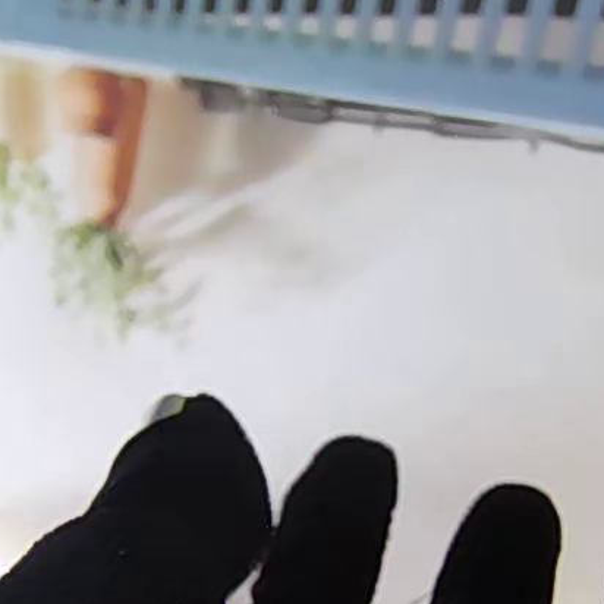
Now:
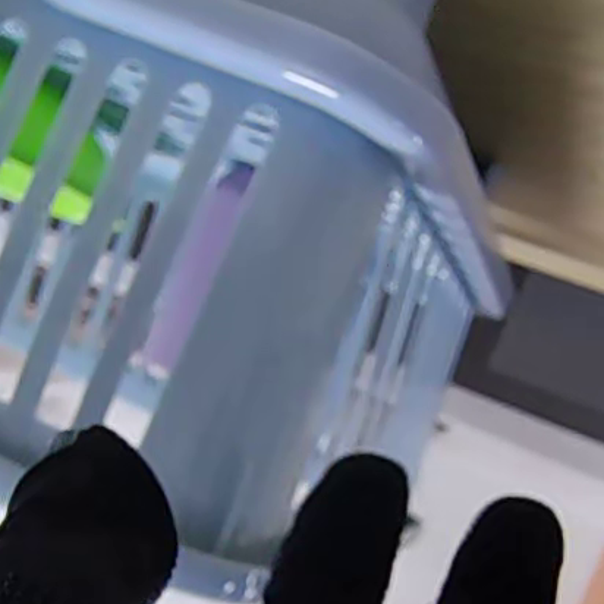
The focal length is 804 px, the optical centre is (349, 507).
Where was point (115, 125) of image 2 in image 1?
out of view
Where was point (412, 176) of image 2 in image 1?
out of view
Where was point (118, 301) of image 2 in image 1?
out of view
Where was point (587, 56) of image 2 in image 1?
out of view
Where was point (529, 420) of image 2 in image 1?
out of view
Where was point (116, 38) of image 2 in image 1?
out of view
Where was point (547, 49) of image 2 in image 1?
out of view
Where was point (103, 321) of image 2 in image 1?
out of view
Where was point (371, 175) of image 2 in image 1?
out of view
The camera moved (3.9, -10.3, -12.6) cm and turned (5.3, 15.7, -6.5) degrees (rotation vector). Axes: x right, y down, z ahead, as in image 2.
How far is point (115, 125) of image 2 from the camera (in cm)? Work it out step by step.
Same point in image 1: out of view, so can't triangulate
Estimated depth ≈ 22.4 cm
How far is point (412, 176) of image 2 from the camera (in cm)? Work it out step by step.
Same point in image 1: out of view, so can't triangulate
Estimated depth ≈ 22.8 cm
